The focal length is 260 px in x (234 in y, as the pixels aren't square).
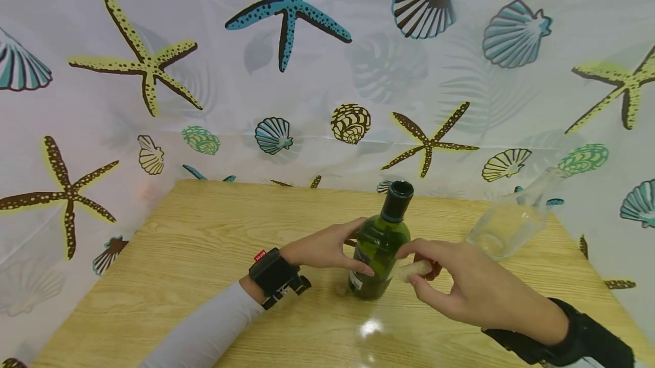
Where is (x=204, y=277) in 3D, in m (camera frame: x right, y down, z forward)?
(-0.239, 0.206, 0.504)

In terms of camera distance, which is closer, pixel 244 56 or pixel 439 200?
pixel 244 56

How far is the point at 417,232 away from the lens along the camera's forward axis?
1.915 feet

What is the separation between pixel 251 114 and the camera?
542 mm

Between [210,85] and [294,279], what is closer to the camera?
[294,279]

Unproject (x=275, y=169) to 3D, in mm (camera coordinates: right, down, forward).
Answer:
(-128, -40, 656)

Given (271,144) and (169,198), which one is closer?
(271,144)

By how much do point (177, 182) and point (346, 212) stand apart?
470mm

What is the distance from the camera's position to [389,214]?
0.32 meters

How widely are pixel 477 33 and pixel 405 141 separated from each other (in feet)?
0.74

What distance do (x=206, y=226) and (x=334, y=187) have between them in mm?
328

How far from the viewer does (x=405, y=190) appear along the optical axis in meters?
0.30

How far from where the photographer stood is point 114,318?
44.7 centimetres

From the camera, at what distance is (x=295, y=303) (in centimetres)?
47.1

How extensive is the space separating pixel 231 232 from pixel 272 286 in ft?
0.90

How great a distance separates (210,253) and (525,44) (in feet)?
2.30

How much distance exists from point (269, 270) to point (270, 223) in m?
0.27

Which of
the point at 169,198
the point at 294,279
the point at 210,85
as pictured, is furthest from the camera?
the point at 169,198

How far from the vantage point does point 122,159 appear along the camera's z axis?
1.691 ft

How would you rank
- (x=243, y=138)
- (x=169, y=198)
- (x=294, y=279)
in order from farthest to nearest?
(x=169, y=198) → (x=243, y=138) → (x=294, y=279)

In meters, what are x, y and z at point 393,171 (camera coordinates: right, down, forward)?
(0.160, -0.033, 0.611)

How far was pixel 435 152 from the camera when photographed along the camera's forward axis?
1.846ft

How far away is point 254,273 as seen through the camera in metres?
0.35
